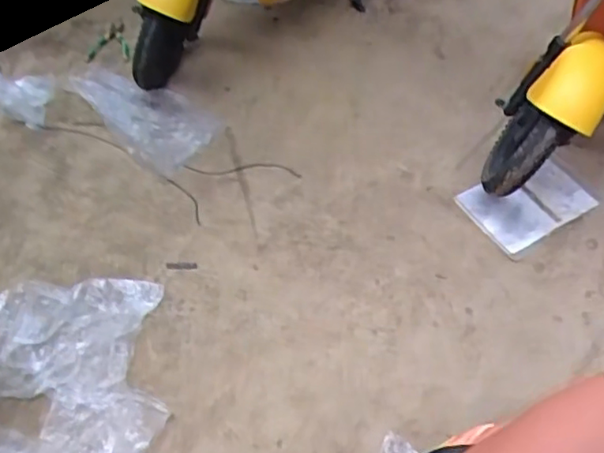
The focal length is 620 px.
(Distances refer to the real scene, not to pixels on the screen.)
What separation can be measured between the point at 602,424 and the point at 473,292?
1.29 m

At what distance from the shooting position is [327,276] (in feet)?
5.11

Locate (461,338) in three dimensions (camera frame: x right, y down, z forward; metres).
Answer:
(0.379, 0.267, 1.463)

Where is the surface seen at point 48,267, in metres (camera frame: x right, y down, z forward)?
(-0.645, 0.104, 1.569)

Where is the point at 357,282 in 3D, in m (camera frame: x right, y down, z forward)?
(0.139, 0.142, 1.547)

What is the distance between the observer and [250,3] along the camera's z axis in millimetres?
1874

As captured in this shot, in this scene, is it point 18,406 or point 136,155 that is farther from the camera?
point 136,155

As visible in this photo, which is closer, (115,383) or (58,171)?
(115,383)

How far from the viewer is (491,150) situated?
6.085 ft

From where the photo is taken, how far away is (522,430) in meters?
0.30

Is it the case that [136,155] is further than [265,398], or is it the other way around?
[136,155]

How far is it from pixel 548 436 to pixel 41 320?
135.4 centimetres

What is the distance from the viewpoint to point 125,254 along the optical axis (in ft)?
5.13

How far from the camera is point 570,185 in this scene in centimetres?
173.5

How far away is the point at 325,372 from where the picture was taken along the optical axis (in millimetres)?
1413

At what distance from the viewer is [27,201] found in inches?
66.01

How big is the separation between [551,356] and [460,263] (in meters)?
0.30

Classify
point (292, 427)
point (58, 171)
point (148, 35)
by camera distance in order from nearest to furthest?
point (292, 427) → point (148, 35) → point (58, 171)

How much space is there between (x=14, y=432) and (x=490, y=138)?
4.817 ft

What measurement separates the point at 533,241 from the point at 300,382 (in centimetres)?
74.0

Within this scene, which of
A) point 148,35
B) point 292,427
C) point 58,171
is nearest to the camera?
point 292,427

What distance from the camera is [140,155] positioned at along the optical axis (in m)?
1.72

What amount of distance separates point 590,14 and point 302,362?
103.2 centimetres
